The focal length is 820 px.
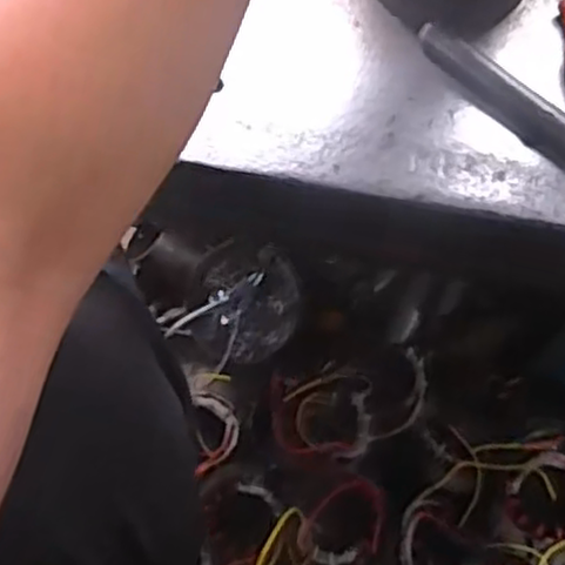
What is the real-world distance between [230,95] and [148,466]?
246mm

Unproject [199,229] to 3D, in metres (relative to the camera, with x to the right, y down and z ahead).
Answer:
(-0.091, -0.059, 0.896)

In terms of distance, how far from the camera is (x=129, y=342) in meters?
0.50

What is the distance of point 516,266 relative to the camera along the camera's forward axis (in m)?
0.73

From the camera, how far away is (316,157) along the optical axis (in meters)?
0.54

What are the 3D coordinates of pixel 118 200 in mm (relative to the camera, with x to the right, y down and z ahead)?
(-54, -27, 270)

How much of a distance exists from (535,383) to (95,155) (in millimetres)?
738

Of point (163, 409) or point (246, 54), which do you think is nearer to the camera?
point (163, 409)

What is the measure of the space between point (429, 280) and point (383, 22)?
1.372 ft

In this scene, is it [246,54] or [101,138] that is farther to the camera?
[246,54]

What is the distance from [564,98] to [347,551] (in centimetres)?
46.6

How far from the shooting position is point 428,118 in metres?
0.55

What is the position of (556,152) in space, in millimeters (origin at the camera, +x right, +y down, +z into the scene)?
(185, -88, 540)

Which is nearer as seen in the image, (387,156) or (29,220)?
(29,220)

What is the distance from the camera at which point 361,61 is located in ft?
1.88

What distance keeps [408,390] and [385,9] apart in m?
0.39

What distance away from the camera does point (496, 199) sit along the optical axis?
1.751 feet

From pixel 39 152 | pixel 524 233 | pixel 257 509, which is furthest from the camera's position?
pixel 257 509

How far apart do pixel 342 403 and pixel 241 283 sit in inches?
7.75

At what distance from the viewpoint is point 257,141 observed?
545mm

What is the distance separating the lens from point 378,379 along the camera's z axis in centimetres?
82.6

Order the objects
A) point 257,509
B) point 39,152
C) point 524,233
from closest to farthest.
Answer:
point 39,152 → point 524,233 → point 257,509

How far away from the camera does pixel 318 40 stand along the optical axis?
0.58 m
